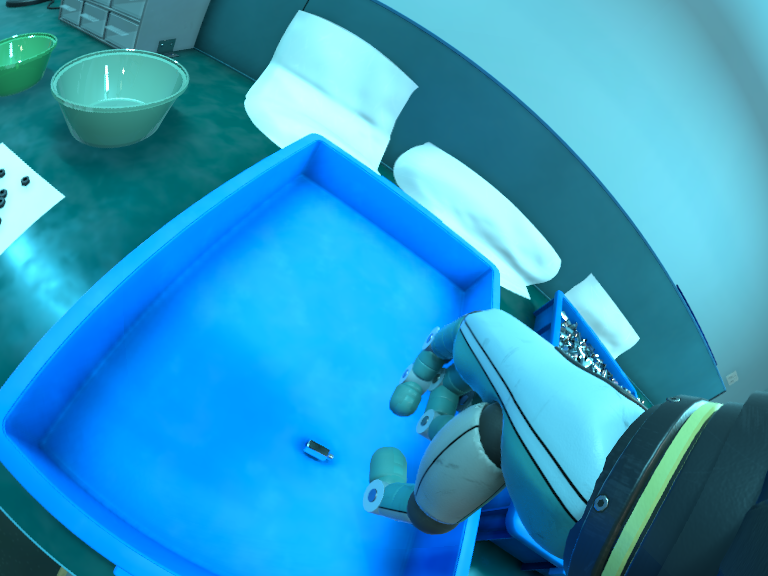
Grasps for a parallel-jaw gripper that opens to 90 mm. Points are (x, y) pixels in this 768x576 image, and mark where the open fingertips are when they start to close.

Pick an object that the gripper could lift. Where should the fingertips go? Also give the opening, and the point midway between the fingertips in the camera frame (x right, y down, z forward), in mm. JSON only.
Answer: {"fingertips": [[305, 471], [327, 435]], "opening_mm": 34, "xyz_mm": [-48, 118, 214]}

